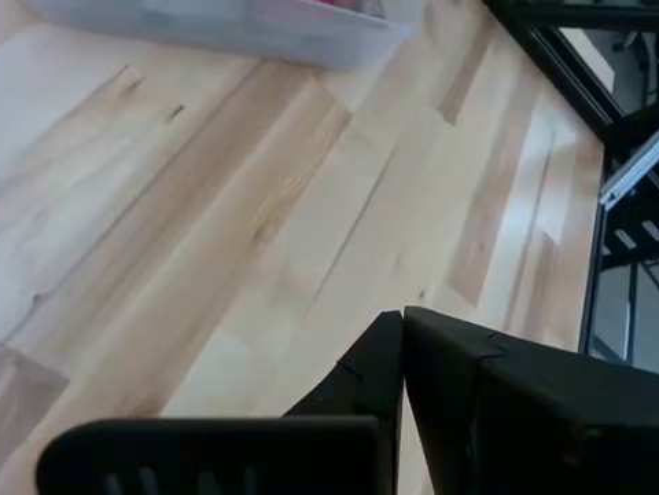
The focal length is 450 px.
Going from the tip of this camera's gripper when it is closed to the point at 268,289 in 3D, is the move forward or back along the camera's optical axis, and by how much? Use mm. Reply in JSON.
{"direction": "forward", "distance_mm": 168}

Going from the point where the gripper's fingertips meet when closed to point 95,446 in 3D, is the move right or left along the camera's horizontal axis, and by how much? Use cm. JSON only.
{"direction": "left", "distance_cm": 3.7}

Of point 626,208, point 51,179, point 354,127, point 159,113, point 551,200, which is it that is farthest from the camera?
point 626,208

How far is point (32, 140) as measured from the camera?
0.23 meters

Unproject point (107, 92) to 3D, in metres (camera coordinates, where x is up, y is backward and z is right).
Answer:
(0.088, -0.262, -0.126)

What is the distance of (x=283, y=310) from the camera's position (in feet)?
0.91

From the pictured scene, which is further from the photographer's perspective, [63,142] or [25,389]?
[63,142]

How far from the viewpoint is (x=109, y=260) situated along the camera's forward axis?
0.773ft

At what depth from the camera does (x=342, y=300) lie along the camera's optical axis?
11.87 inches

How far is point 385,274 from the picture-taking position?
1.078 ft

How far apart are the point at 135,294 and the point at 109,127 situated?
0.10 m

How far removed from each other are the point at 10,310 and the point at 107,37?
0.17 metres

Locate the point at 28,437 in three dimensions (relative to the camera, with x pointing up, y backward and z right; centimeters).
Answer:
(-8.2, -19.9, -13.0)

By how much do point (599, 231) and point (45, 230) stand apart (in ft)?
1.83

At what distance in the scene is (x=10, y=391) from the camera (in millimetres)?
199

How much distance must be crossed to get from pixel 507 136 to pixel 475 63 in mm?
90

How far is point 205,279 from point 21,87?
0.445ft

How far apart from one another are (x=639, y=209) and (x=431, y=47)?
0.46 meters

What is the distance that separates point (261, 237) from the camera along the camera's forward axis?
0.28 meters

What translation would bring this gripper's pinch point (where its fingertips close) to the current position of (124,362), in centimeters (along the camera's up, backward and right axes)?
(-3.6, -11.6, -11.8)

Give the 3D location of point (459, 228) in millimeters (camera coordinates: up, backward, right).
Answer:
(16, -388, 115)

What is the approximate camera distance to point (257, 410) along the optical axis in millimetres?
250

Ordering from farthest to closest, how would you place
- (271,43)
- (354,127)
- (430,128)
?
1. (430,128)
2. (354,127)
3. (271,43)

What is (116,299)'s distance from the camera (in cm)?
23.2

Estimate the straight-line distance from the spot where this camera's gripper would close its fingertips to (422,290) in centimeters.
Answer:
24.1

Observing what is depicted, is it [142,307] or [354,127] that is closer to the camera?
[142,307]

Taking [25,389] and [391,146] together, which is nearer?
[25,389]
